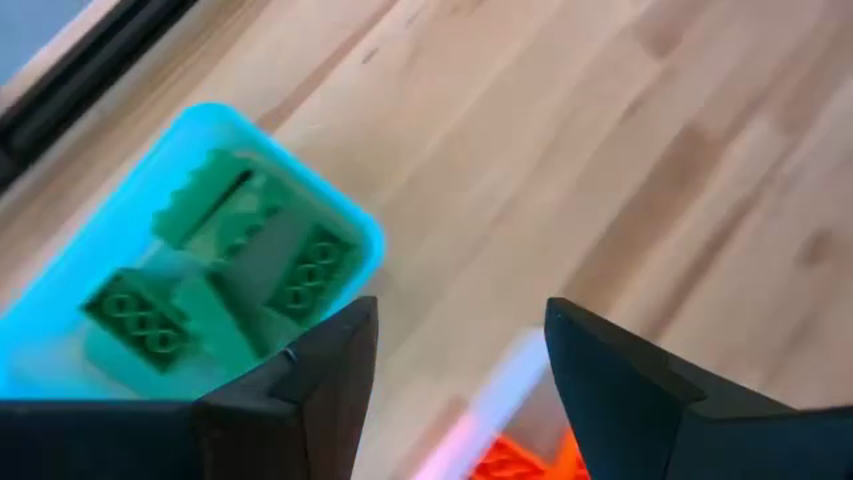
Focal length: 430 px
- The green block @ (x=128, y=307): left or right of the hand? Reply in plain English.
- For the green block @ (x=128, y=307), it's left.
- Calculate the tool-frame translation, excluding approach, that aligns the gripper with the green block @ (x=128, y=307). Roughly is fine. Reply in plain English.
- It's 19 centimeters to the left and 7 centimeters down in the gripper's frame.
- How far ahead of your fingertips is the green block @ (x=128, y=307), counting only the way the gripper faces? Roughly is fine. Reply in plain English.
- Roughly 13 centimeters.
